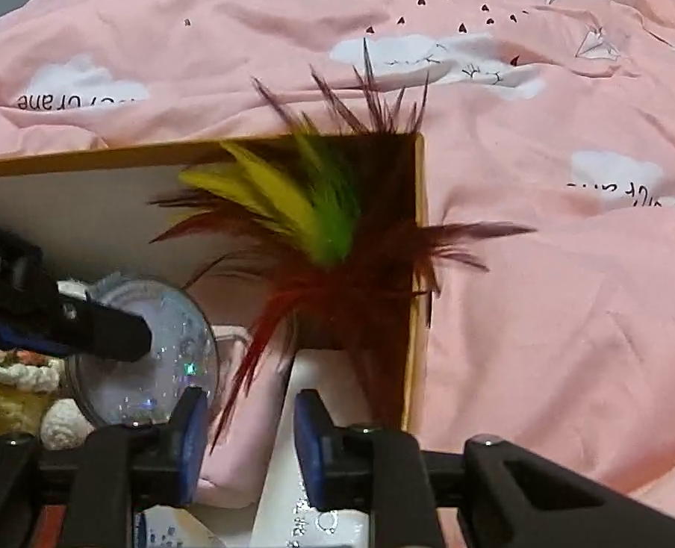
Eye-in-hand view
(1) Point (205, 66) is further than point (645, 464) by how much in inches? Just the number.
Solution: 11.8
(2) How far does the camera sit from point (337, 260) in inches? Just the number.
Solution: 9.1
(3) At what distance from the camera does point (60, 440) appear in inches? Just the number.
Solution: 9.4
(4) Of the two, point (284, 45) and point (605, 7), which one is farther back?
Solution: point (605, 7)
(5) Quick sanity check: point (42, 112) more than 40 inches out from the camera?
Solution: no
